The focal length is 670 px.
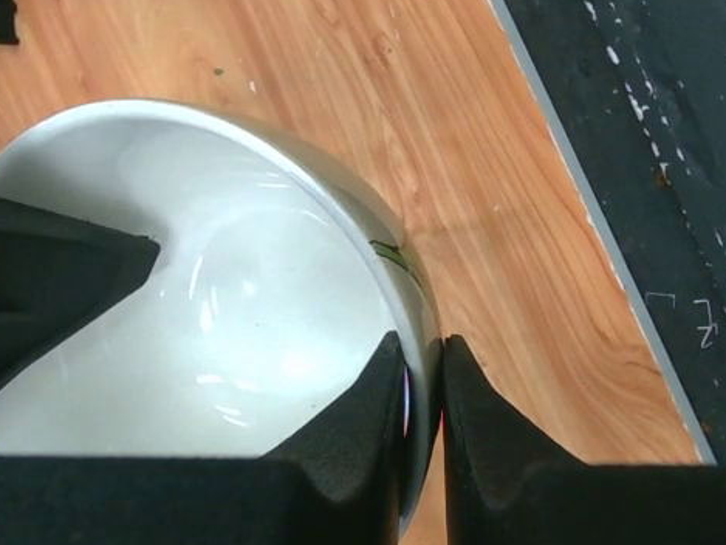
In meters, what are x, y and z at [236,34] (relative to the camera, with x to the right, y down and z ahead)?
(-0.066, -0.126, 0.358)

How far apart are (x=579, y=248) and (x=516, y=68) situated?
82 mm

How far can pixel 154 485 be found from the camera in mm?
35

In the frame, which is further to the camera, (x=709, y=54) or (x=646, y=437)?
(x=646, y=437)

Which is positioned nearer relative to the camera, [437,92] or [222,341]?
[222,341]

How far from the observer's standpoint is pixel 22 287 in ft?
0.502

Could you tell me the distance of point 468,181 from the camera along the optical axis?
0.305 m

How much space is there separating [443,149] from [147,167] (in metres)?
0.175

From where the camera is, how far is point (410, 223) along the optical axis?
328mm

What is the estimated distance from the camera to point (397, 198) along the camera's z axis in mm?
329

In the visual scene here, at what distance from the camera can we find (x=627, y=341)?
0.282 meters

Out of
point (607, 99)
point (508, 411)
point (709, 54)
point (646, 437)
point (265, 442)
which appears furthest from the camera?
point (646, 437)

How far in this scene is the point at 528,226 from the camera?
11.56 inches

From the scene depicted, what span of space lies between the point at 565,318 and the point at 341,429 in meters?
0.226

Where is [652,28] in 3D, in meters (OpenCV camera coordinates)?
(0.112, -0.094, 0.245)

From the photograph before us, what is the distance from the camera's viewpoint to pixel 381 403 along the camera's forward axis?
0.324 feet

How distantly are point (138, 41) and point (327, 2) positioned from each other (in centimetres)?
13.8

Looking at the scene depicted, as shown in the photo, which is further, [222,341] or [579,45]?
[579,45]

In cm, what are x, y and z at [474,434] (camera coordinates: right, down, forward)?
(1.5, 2.1, 8.6)

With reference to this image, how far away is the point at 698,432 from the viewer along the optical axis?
0.276 metres

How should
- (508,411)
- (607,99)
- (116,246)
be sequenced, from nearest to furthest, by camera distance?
(508,411) < (116,246) < (607,99)

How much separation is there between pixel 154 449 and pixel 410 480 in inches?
3.82

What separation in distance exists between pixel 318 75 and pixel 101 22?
6.42 inches
